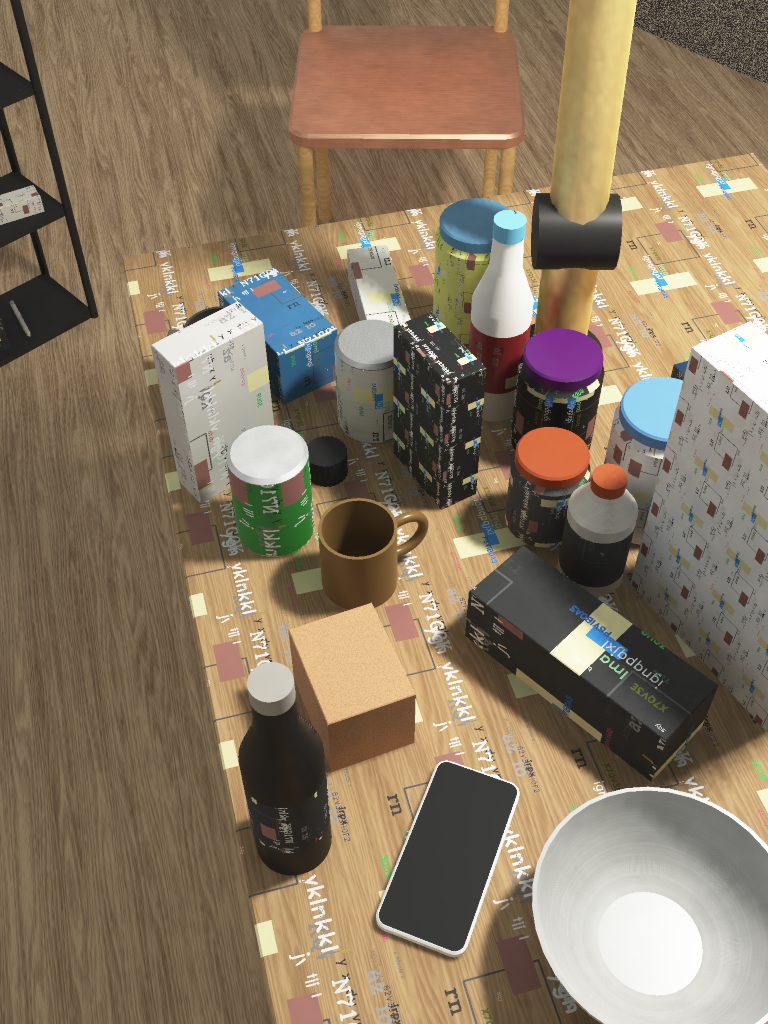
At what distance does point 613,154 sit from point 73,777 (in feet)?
4.077

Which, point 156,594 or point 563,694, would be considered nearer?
point 563,694

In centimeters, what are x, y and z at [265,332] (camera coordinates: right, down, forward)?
(-12.3, -18.7, 120.1)

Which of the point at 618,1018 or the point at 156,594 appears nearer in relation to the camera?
the point at 618,1018

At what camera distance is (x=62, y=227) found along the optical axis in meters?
2.705

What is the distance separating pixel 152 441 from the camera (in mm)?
2251

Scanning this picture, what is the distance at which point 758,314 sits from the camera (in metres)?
1.325

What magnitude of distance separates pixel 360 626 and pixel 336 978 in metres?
0.269

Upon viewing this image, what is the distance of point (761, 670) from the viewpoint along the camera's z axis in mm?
943

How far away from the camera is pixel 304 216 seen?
225.9 cm

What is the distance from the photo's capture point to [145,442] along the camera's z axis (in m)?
2.250

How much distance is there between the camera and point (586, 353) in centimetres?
110.0

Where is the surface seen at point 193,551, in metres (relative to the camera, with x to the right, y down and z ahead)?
(-0.182, 0.038, 1.103)

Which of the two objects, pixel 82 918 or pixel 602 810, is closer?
pixel 602 810

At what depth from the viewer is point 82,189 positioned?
2804mm

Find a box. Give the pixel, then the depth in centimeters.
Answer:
(589, 661), 94.0 centimeters

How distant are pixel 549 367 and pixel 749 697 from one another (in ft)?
1.144

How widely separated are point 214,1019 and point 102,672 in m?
0.597
